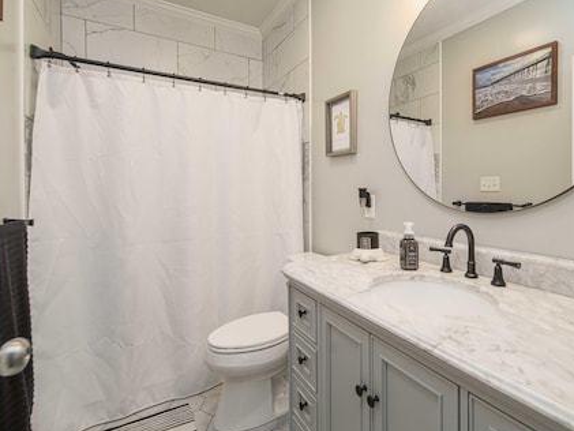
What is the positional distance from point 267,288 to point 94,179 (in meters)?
1.13

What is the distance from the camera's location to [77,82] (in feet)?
5.52

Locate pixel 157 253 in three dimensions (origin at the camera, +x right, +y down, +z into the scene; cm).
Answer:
(-68, 19, 188)

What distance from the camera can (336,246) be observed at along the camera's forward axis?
6.10ft

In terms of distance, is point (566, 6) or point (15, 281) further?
point (15, 281)

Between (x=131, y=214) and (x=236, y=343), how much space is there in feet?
2.86

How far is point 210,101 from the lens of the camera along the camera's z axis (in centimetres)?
191

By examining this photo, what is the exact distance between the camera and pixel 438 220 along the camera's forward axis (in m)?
1.18

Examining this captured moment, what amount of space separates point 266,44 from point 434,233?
223 cm

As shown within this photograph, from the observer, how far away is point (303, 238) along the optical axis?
2.16 m

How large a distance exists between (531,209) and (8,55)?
6.18ft

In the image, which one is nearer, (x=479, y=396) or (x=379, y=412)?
(x=479, y=396)

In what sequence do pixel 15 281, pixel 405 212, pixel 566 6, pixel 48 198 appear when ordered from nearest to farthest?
1. pixel 566 6
2. pixel 15 281
3. pixel 405 212
4. pixel 48 198

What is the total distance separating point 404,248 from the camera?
1.14m

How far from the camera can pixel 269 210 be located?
2.08 meters

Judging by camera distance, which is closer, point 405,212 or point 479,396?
point 479,396

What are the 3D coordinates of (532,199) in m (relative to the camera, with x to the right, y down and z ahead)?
(0.77, -0.05, 0.85)

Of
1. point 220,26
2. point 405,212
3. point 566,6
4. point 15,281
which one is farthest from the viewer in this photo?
point 220,26

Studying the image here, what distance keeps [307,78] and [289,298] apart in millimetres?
1458

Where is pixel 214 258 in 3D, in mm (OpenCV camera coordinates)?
(-397, 244, 1983)

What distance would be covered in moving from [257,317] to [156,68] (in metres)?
1.93

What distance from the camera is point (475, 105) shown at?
1001 mm

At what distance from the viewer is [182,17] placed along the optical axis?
2454 millimetres
